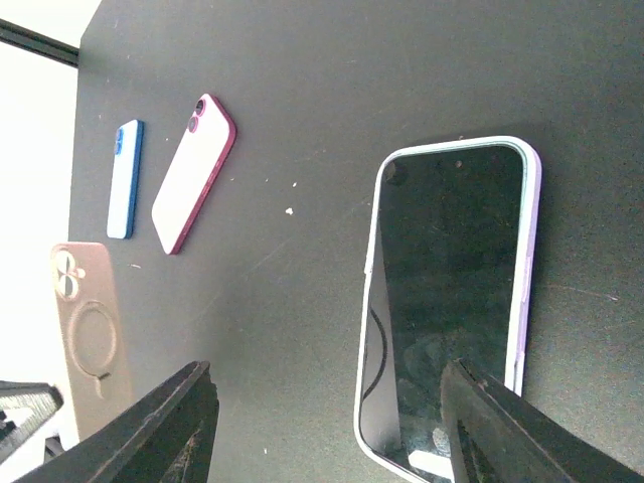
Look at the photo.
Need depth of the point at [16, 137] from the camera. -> It's 71.2 cm away.
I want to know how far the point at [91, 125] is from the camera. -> 64.3 cm.
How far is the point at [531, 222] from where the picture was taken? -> It's about 14.7 cm away.
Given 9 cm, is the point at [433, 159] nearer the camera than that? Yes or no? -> no
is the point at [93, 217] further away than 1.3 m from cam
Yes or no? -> no
